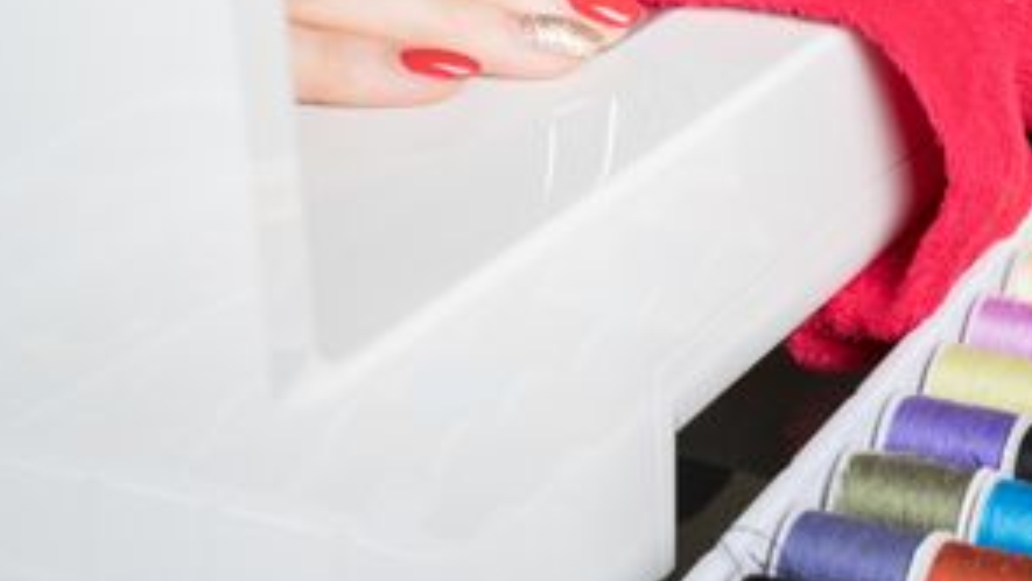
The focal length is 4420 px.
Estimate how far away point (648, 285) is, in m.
0.824
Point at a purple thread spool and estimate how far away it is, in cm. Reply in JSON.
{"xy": [844, 554], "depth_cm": 79.7}
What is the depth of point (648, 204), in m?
0.821
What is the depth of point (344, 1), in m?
0.843
